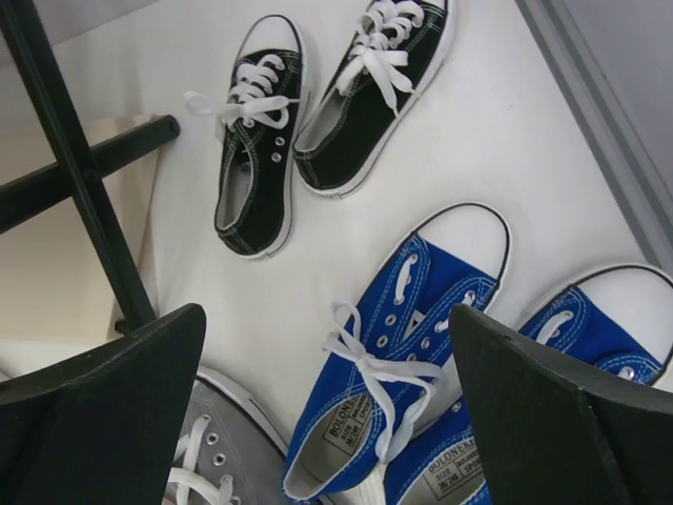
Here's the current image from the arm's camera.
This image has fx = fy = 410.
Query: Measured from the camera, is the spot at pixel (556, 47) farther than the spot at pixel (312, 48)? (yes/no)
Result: No
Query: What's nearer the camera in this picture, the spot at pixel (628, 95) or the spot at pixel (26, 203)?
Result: spot at pixel (26, 203)
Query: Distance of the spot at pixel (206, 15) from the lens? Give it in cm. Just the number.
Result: 49.6
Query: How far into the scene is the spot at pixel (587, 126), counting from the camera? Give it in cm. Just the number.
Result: 35.5
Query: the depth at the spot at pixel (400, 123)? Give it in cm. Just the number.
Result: 39.6
